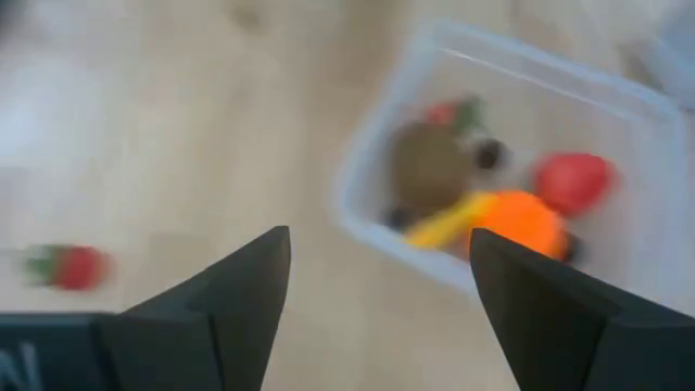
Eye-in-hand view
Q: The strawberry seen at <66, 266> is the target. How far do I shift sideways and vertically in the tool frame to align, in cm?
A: You'd move 19.2 cm left and 6.8 cm down.
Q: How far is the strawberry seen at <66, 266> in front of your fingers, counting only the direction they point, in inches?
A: I'd say 3.9 in.
